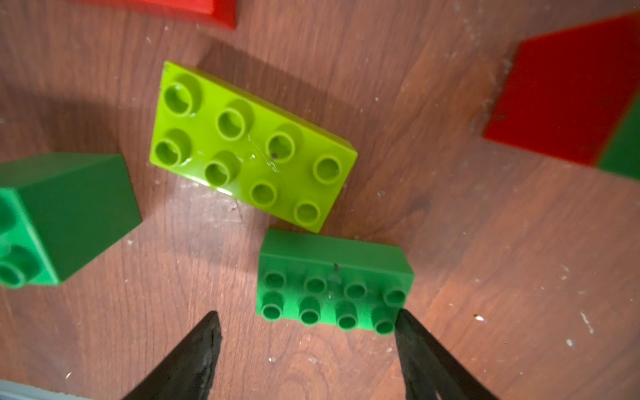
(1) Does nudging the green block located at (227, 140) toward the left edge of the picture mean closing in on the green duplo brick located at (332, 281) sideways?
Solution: no
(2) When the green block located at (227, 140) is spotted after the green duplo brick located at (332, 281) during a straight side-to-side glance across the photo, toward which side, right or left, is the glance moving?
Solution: left
